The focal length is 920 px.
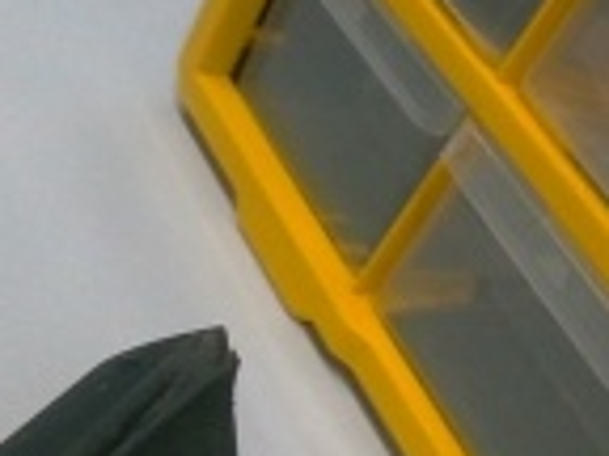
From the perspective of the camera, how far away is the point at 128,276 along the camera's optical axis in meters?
0.33

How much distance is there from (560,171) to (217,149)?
162 millimetres

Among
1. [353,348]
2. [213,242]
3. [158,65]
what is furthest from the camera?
[158,65]

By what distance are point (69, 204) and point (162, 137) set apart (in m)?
0.07

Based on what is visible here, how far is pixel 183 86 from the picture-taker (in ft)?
1.32

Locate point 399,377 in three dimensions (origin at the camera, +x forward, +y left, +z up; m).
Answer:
(0.309, -0.032, -0.050)

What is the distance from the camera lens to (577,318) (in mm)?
244

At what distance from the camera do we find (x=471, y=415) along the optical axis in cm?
29.1

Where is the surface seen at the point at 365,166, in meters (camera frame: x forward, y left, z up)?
(0.332, -0.023, 0.021)

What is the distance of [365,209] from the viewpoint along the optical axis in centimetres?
33.2

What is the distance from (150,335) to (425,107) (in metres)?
0.11

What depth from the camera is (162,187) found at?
0.37 meters

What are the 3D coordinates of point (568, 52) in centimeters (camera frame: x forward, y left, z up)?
(26.2, -7.6, 5.1)

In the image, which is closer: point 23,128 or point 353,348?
point 353,348

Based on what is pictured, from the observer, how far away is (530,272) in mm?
256

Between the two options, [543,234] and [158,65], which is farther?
[158,65]

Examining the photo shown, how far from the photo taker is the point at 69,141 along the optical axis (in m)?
0.37

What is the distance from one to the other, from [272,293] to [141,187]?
6.2 centimetres

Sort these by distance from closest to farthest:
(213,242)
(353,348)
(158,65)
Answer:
(353,348)
(213,242)
(158,65)

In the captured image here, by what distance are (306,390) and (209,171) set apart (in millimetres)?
112

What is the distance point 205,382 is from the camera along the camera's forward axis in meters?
0.09
